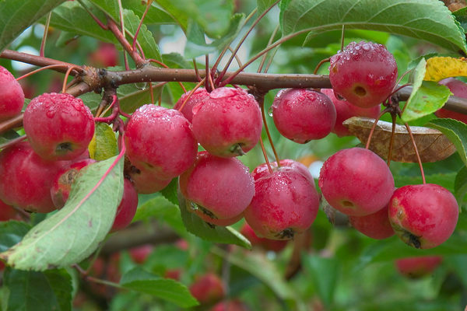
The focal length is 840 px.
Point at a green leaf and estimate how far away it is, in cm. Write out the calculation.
Position in the image: (158, 287)
Edges: (123, 274), (198, 302)
Apparent size = √((198 - 123)² + (302 - 274)²) = 80 px
True size ≈ 4.3 cm
Depth = focal length × true size / apparent size = 840 × 4.3 / 80 = 45.1 cm
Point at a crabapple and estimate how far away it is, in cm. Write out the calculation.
Position in the image: (356, 182)
Edges: (321, 170), (391, 193)
Apparent size = √((391 - 321)² + (193 - 170)²) = 74 px
True size ≈ 3.0 cm
Depth = focal length × true size / apparent size = 840 × 3.0 / 74 = 34.1 cm
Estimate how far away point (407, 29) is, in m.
0.343
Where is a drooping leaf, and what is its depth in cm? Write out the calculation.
Position in the image: (402, 140)
Edges: (343, 124), (454, 152)
Apparent size = √((454 - 343)² + (152 - 124)²) = 114 px
True size ≈ 5.1 cm
Depth = focal length × true size / apparent size = 840 × 5.1 / 114 = 37.6 cm
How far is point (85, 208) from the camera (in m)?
0.312
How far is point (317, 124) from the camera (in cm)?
35.7
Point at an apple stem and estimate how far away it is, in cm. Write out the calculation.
Position in the image: (265, 124)
Edges: (258, 92), (278, 166)
Apparent size = √((278 - 258)² + (166 - 92)²) = 77 px
True size ≈ 3.4 cm
Depth = focal length × true size / apparent size = 840 × 3.4 / 77 = 37.1 cm
